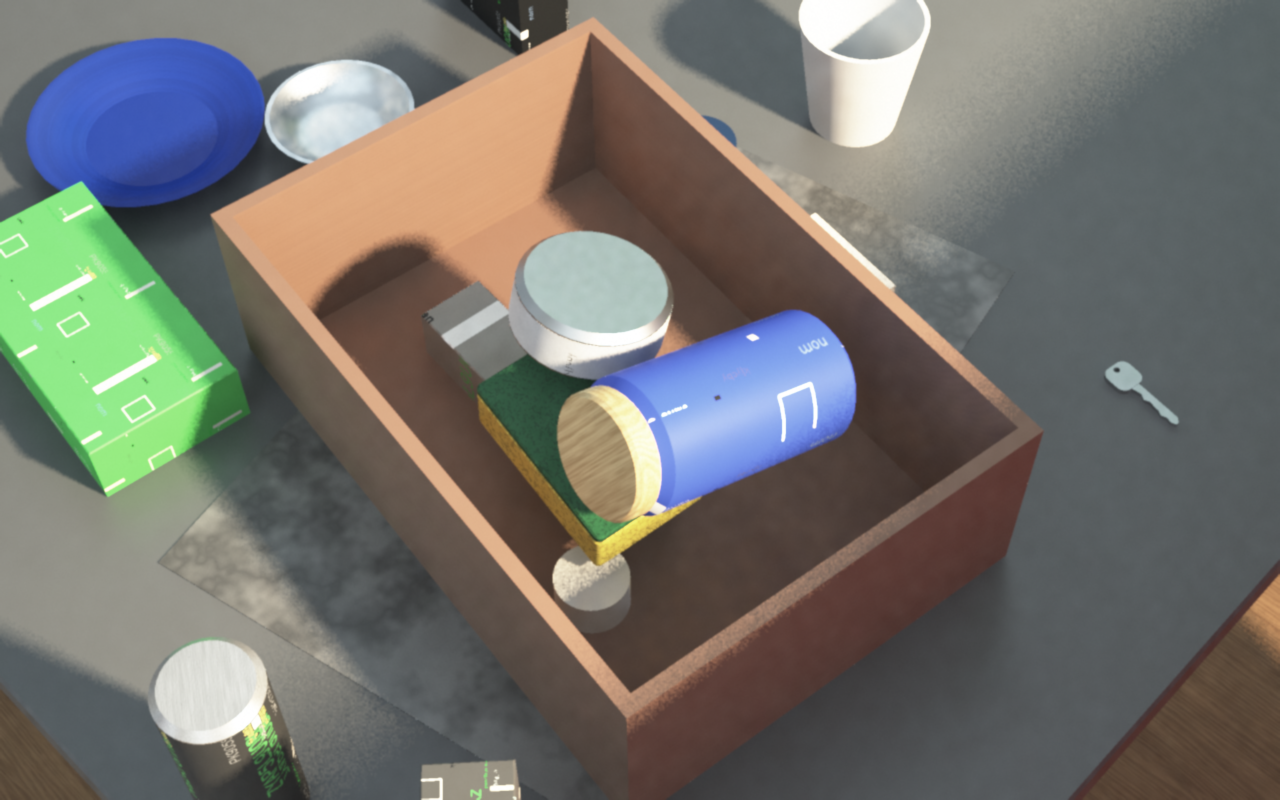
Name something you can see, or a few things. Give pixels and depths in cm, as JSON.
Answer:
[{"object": "bowl", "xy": [333, 107], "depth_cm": 120.2}, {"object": "cup", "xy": [855, 86], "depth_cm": 112.8}]

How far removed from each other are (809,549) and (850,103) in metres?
0.309

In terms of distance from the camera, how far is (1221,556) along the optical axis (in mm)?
999

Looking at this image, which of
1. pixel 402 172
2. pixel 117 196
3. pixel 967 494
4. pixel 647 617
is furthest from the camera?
pixel 117 196

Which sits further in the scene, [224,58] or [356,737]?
[224,58]

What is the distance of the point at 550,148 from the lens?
1.125 meters

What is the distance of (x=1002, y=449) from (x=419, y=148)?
38.3cm

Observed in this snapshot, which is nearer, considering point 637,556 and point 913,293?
point 637,556

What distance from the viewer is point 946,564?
3.102ft

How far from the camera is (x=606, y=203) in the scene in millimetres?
1150

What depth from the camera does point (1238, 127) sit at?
119.2 centimetres

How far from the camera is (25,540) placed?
100.9 centimetres

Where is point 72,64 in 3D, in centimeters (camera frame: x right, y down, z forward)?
(-38.7, -22.9, 123.3)

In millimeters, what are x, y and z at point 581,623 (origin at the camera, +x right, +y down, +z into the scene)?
(-31, 119, 961)

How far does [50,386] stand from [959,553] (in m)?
0.512

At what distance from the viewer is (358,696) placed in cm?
95.1

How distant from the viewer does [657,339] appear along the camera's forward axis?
37.48 inches

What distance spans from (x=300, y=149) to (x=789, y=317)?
402mm
